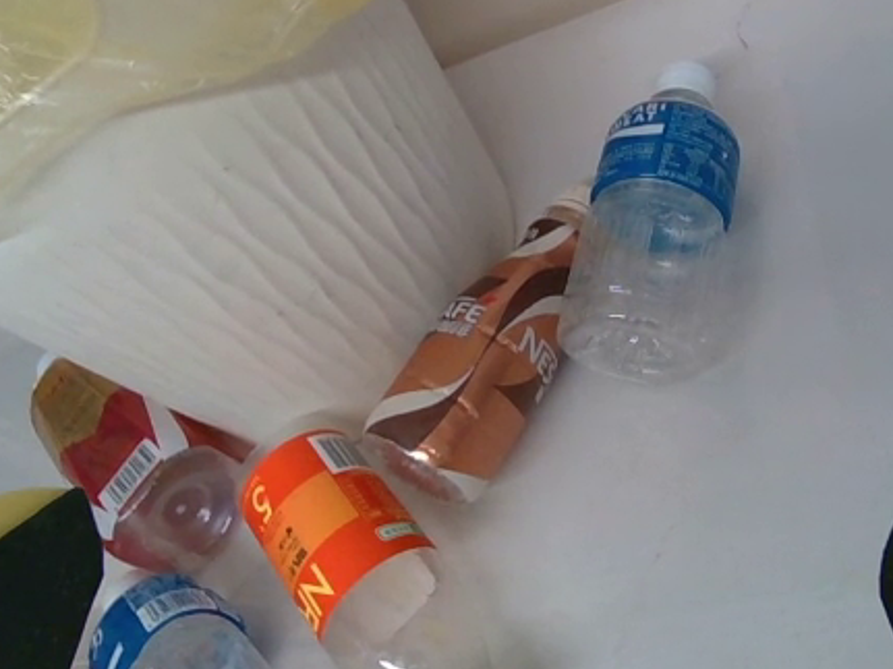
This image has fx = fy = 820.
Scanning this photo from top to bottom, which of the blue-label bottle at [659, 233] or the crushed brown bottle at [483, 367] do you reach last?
The crushed brown bottle

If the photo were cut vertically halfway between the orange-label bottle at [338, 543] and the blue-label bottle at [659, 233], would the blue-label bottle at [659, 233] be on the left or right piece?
Right

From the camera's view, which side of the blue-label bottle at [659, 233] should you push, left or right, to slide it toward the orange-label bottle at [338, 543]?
Right

